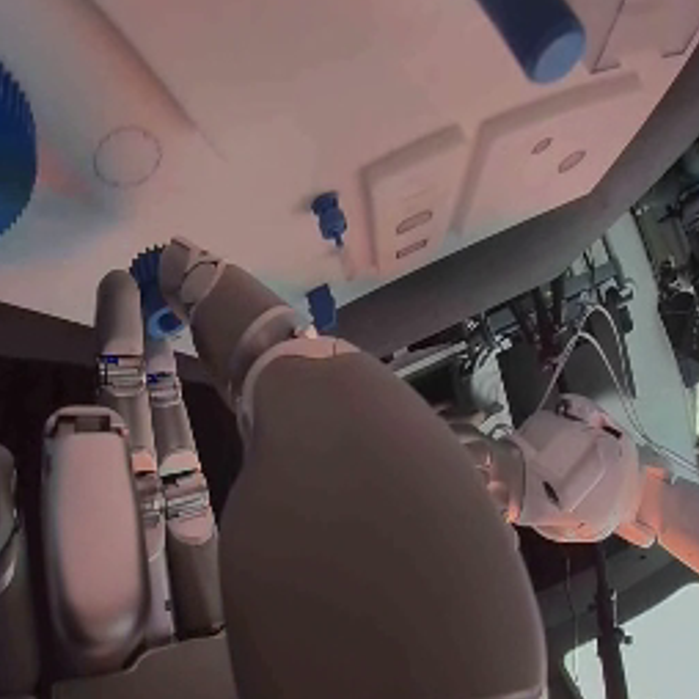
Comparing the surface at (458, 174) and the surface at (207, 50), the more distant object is the surface at (458, 174).
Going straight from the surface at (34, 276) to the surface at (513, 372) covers 155.8cm.
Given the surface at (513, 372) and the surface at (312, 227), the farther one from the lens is the surface at (513, 372).
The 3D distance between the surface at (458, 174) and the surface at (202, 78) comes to 15.4cm.
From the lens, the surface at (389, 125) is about 15.3cm away.
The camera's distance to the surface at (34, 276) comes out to 11.5cm.
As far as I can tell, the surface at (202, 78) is 8.8cm from the camera.
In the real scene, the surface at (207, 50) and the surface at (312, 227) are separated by 12.2cm, point to point.
